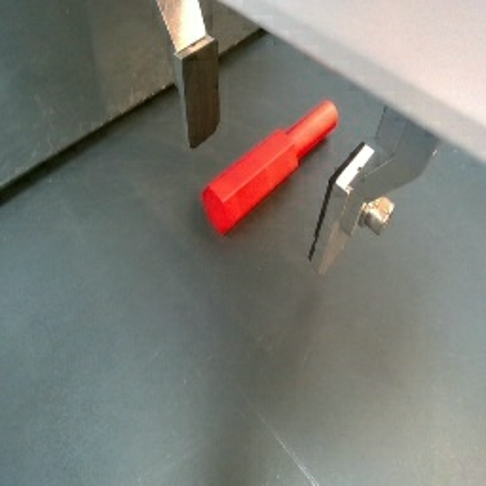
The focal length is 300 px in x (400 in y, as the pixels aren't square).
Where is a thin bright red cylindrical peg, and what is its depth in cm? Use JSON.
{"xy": [251, 177], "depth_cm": 15.5}
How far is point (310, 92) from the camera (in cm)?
22.8
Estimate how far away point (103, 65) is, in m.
0.186
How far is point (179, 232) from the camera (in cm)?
16.1
